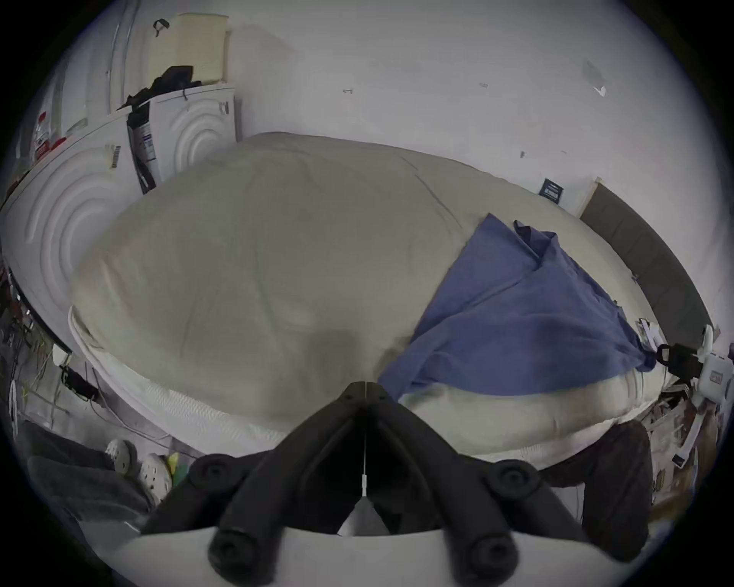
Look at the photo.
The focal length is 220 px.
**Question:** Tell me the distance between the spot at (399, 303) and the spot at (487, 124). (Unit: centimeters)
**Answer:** About 117.1 centimeters.

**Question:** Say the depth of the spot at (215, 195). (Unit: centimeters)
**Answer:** That's 37.0 centimeters.

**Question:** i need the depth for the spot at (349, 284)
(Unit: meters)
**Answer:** I'd estimate 0.253 meters.

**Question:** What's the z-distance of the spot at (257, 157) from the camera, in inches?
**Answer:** I'd say 21.7 inches.

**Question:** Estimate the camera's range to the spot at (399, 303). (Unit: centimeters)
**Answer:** 24.5 centimeters.

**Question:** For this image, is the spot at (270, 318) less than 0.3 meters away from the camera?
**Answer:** yes

